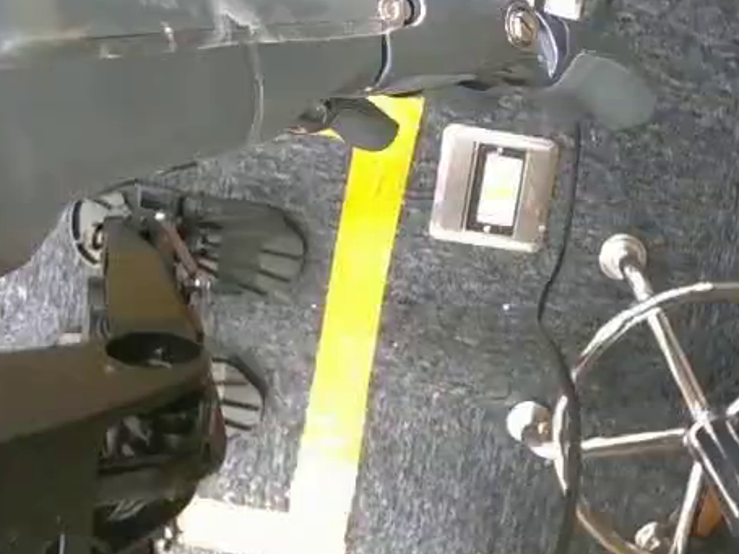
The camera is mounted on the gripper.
I need the depth offset of point x=350, y=372 relative to point x=635, y=437, please. Round it.
Answer:
about 11 cm
For point x=514, y=210 and point x=69, y=311, whose distance to the camera is larger?
Answer:
point x=69, y=311
Camera-to-point x=379, y=528 range? Round it.
Answer:
about 83 cm
i need the depth for point x=531, y=538
Round it.
Answer:
about 81 cm
